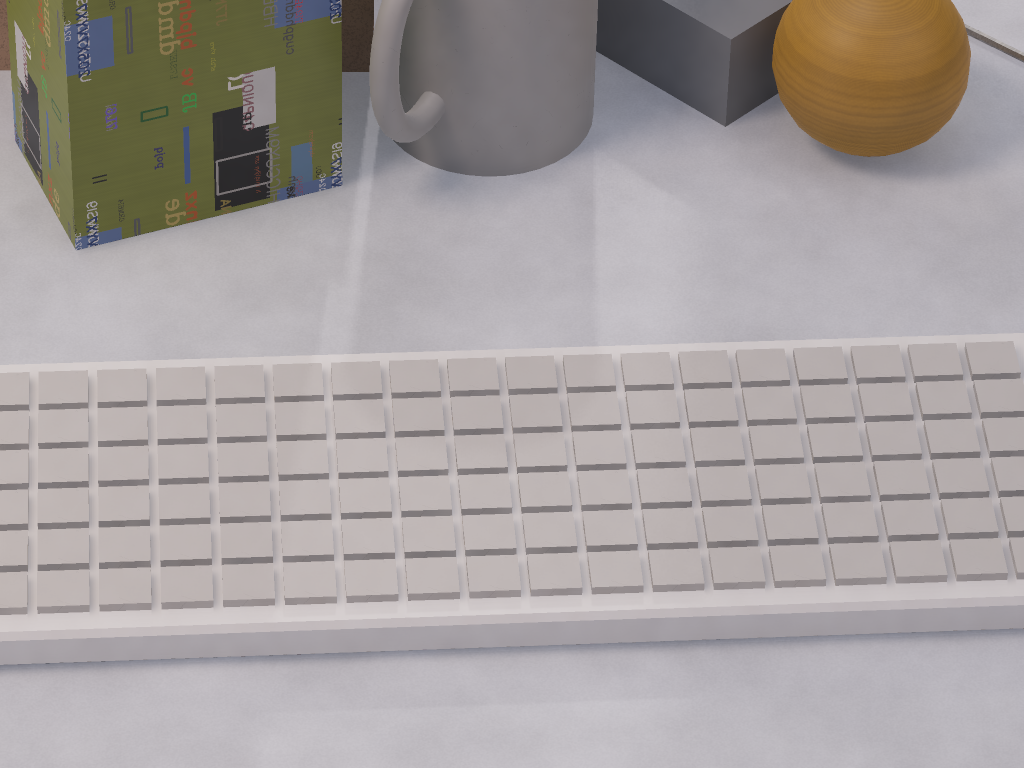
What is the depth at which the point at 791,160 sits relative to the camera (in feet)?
5.338

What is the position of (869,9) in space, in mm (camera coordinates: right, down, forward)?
(123, -128, 1591)

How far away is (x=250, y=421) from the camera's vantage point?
149.0 cm

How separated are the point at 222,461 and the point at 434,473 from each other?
0.222 ft

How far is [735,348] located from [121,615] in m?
0.234

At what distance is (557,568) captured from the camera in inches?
56.70

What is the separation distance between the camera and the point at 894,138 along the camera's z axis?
5.254ft

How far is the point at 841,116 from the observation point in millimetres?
1596

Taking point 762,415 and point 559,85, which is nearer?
point 762,415

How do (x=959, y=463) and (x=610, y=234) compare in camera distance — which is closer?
(x=959, y=463)

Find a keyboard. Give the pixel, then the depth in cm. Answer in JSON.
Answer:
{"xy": [510, 497], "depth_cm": 146.5}

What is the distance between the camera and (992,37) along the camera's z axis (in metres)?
1.680

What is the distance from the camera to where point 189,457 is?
1.476 m

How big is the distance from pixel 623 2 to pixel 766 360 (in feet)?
0.617

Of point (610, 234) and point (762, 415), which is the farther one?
point (610, 234)

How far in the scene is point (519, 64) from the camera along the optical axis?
1586mm

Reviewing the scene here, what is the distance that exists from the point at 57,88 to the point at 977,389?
32.2cm

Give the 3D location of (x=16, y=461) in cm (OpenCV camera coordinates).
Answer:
(-15.7, 2.5, 147.3)
